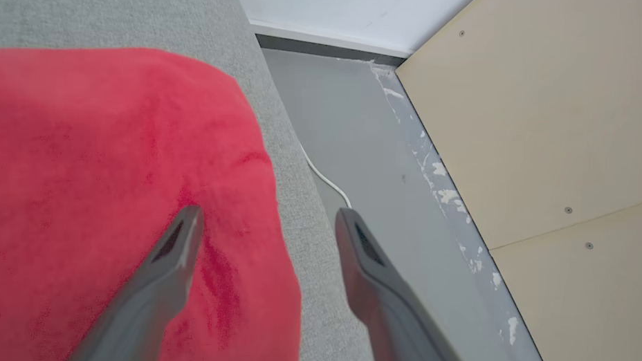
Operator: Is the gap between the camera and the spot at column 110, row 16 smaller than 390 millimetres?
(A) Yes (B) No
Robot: (A) Yes
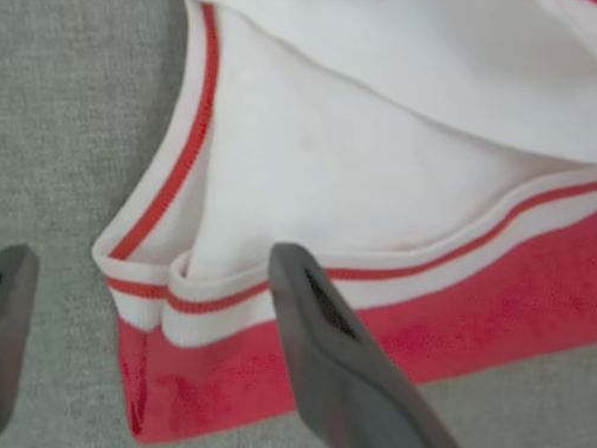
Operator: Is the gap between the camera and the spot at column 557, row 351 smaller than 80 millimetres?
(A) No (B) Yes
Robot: (A) No
